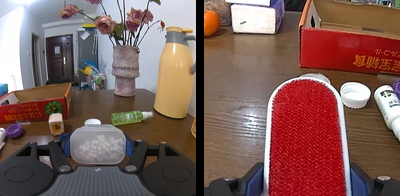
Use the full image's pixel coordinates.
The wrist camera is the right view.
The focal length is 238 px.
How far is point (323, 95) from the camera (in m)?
0.14
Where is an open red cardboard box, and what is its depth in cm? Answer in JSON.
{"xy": [372, 57], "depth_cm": 35.8}
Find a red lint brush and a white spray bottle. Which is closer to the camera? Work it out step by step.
Red lint brush: at (307, 152), depth ≈ 13.1 cm
White spray bottle: at (392, 114), depth ≈ 26.9 cm
Depths: 13.1 < 26.9
Answer: red lint brush
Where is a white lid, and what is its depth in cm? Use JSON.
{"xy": [354, 95], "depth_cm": 30.9}
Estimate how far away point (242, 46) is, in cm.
44.0
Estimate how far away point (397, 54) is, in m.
0.35
